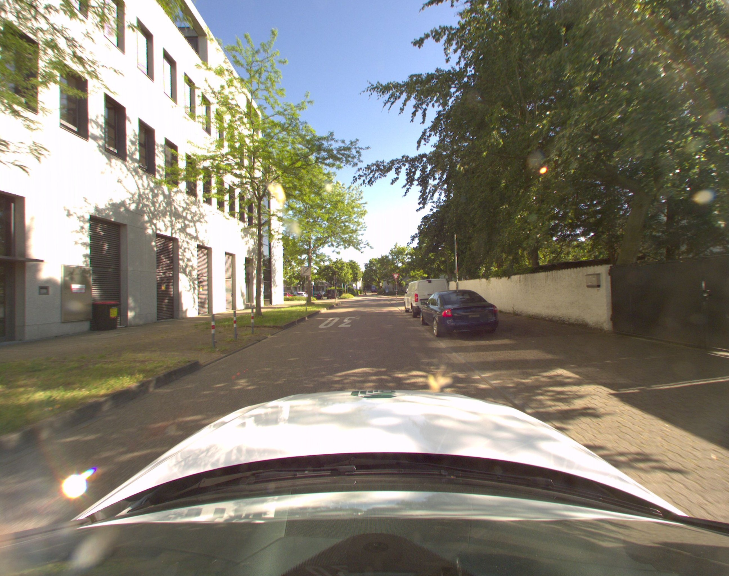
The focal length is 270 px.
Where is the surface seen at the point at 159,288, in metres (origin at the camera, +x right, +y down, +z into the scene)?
(-10.39, 0.10, 13.47)

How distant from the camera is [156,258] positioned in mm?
13187

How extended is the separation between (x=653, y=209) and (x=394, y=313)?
38.4ft

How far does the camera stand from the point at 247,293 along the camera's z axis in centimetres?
2344

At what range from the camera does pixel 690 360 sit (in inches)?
188

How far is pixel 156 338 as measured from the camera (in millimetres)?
8459

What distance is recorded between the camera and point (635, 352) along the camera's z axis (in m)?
5.45

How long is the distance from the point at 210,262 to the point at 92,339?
9818 millimetres

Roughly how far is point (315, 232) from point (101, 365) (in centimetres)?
2291

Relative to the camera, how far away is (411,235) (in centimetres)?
735

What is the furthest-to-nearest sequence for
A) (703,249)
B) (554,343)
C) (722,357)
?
(703,249), (554,343), (722,357)

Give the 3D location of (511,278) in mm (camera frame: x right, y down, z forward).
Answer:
(6516, -344, 12496)

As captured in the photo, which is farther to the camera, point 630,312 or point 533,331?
point 533,331

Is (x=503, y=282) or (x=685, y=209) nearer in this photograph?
(x=685, y=209)

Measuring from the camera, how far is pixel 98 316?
999 centimetres

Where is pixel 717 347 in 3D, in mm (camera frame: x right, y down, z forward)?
(6497, 1130, 5097)

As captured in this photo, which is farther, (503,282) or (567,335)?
(503,282)

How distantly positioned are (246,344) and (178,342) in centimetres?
188

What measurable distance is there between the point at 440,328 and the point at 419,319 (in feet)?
16.1

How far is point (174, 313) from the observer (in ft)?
47.4

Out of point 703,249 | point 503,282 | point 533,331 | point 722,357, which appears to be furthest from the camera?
point 503,282

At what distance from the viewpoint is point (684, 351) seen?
525 centimetres

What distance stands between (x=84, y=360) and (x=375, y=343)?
21.5 feet
